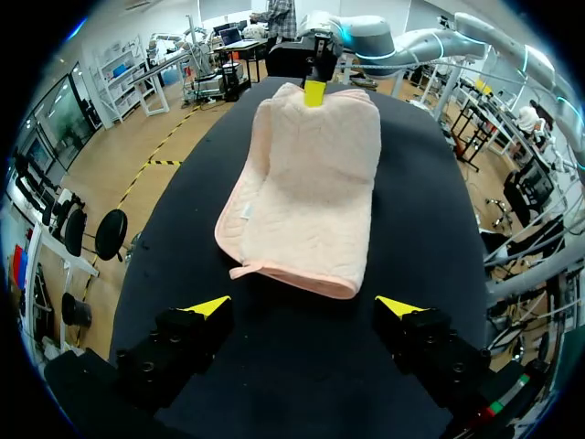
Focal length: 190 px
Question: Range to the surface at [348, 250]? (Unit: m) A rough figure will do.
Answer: 0.22 metres.

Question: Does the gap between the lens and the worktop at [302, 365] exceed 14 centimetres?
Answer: Yes.

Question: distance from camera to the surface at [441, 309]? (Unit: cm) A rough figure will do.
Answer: 23 centimetres.

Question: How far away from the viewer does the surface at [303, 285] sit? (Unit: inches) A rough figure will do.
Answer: 9 inches.

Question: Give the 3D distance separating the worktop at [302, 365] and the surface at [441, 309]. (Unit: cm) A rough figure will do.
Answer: 23 centimetres.

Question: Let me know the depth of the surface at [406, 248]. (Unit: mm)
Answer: 273 millimetres.

